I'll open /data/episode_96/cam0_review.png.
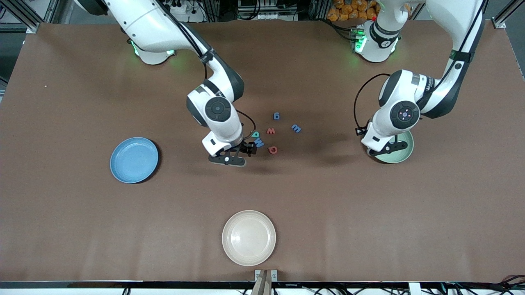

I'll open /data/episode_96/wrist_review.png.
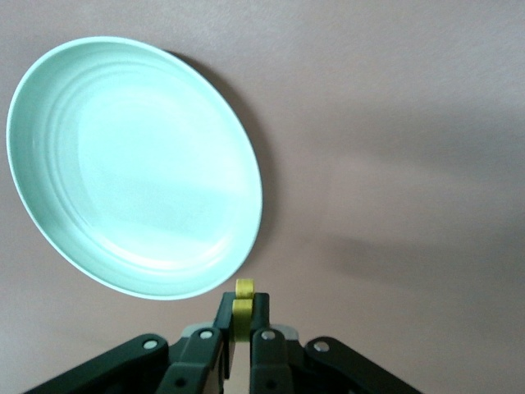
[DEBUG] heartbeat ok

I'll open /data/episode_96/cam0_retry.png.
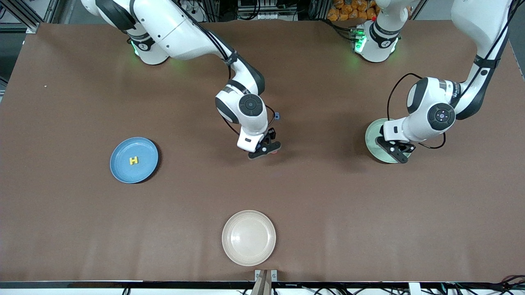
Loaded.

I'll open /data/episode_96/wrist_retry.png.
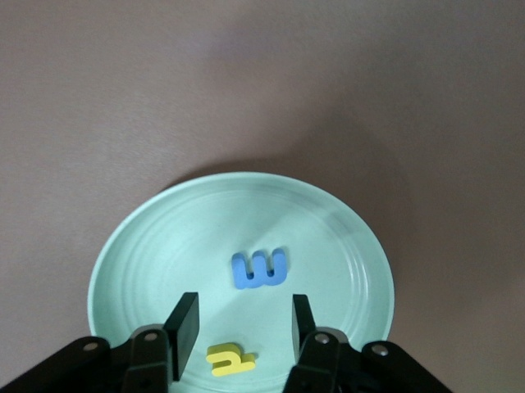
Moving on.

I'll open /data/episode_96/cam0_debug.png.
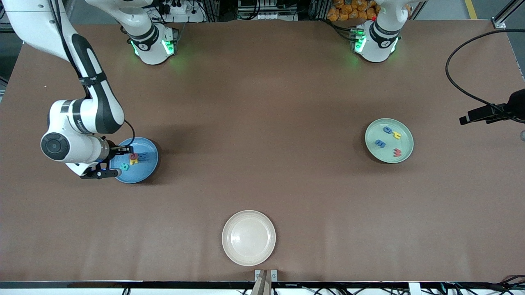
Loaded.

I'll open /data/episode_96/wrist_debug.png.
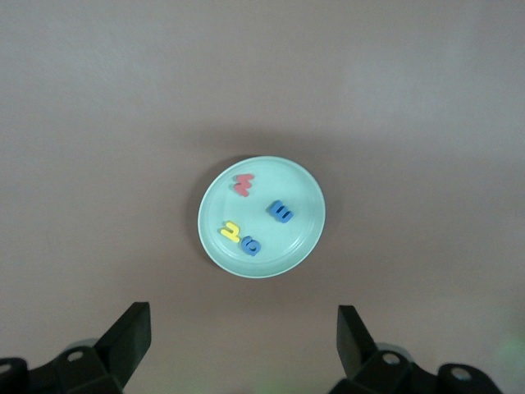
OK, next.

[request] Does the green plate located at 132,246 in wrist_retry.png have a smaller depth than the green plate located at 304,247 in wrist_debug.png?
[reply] Yep
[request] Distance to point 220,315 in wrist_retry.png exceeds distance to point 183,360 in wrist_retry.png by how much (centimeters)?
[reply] 10.2cm
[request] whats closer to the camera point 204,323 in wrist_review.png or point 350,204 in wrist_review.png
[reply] Point 204,323 in wrist_review.png
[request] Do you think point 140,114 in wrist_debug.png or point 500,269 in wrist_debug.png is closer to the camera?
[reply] Point 140,114 in wrist_debug.png
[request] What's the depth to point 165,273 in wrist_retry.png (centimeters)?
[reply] 22.0cm
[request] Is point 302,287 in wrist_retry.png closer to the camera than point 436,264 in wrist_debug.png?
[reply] Yep
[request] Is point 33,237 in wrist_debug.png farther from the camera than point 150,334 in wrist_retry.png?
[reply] Yep
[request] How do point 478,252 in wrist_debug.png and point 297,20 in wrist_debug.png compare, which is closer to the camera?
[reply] Point 297,20 in wrist_debug.png
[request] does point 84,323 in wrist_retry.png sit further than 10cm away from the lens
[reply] Yep
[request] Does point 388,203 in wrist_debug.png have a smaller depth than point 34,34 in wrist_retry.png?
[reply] Nope
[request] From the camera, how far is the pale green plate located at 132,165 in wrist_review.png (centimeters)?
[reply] 24.9cm
